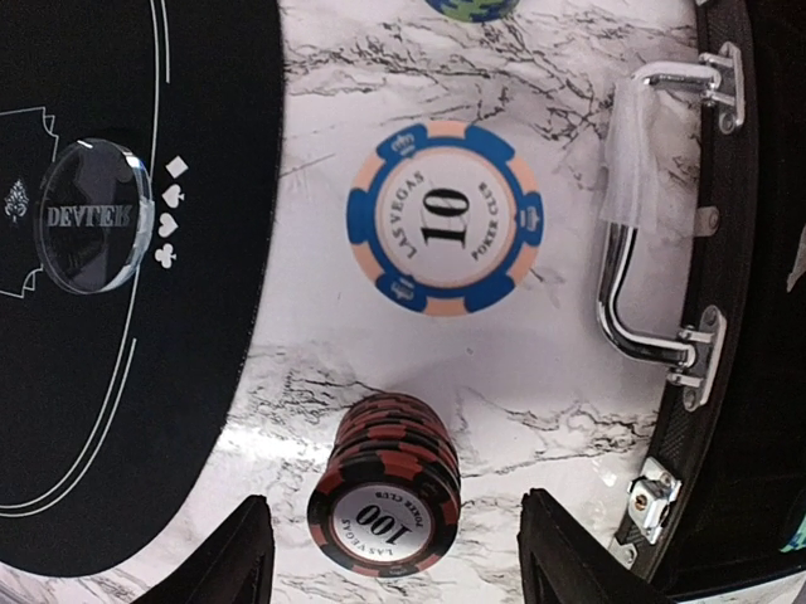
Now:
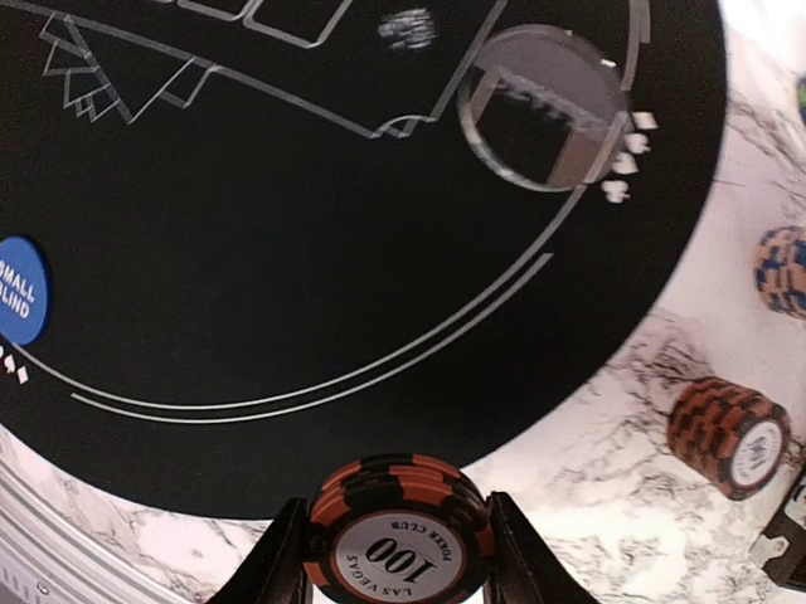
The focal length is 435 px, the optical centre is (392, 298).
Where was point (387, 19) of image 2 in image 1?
[7, 199]
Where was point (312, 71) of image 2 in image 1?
out of view
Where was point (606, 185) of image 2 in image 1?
[158, 254]
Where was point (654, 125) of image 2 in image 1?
[183, 167]
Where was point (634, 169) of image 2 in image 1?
[174, 226]
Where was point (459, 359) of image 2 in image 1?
[120, 439]
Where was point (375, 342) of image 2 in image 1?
[76, 439]
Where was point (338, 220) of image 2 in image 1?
[28, 363]
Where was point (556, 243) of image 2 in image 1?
[134, 327]
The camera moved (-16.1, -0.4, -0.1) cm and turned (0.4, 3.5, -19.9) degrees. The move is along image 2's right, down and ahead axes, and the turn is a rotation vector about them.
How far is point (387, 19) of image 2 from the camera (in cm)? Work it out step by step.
Match in image 1: (7, 199)
Lens distortion: too large to triangulate
Depth ≈ 13.4 cm
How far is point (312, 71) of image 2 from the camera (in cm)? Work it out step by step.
Match in image 1: out of view, so can't triangulate
Depth ≈ 13.7 cm
